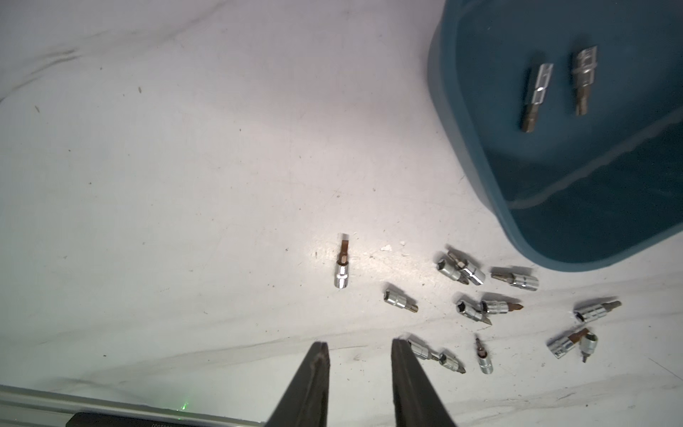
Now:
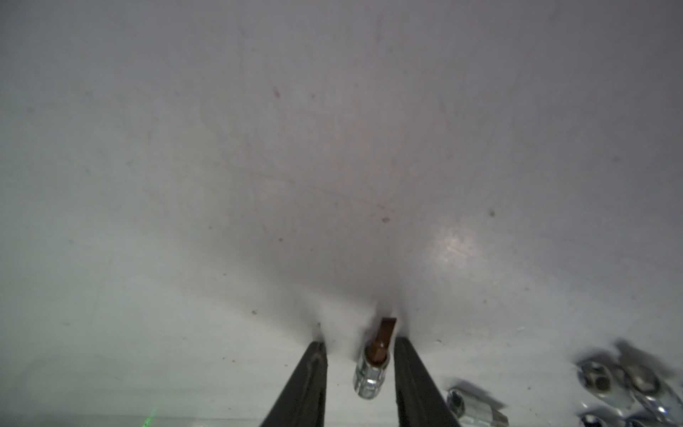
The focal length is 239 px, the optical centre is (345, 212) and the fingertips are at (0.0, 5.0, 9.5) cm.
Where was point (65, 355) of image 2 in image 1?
[181, 296]
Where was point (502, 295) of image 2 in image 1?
[390, 226]
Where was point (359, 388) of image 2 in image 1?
[337, 283]
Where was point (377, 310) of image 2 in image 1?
[340, 238]
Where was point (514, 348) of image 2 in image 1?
[405, 256]
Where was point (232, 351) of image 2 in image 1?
[273, 278]
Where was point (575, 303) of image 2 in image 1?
[419, 227]
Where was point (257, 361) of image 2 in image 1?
[285, 284]
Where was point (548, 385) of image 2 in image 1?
[431, 281]
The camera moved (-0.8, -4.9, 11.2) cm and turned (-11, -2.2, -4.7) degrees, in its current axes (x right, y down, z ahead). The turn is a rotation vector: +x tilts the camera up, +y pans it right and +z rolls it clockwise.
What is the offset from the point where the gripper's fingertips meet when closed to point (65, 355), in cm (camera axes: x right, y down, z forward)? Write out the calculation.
Same point in image 1: (181, 296)
Lens distortion: small
With the camera's turn undone = (181, 296) rotated by (11, 2.2, 4.7) degrees = (196, 234)
Parallax in x = 196 - 65 = 131 px
Pixels from centre = 196 - 345 = -149 px
Depth = (focal length * move right - pixels from centre * move ahead) / parallax = (239 * (-0.8) - (-149) * 11.2) / 131 = (-191.2 - (-1668.8)) / 131 = 1477.6 / 131 = 11.3 cm
Right of the camera ≈ -13.3 cm
Down from the camera ≈ 6.3 cm
From the fingertips = (right, down, depth) - fingertips = (-13.3, 6.3, 11.3) - (0.0, 5.0, 9.5) = (-13.3, 1.3, 1.8) cm
Is that point where the fingertips would close? no
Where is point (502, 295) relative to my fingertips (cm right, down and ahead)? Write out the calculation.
Same point in image 1: (390, 226)
Lens distortion: small
With the camera's turn undone = (390, 226) rotated by (11, 2.2, 4.7) degrees = (400, 184)
Parallax in y = 184 - 295 = -111 px
Pixels from centre = 184 - 212 = -28 px
Depth = (focal length * move down - pixels from centre * move ahead) / parallax = (239 * (-4.9) - (-28) * 11.2) / (-111) = (-1171.1 - (-313.6)) / (-111) = -857.5 / (-111) = 7.7 cm
Right of the camera ≈ 5.0 cm
Down from the camera ≈ 2.5 cm
From the fingertips = (right, down, depth) - fingertips = (5.0, 2.5, 7.7) - (0.0, 5.0, 9.5) = (5.0, -2.5, -1.8) cm
Is that point where the fingertips would close? no
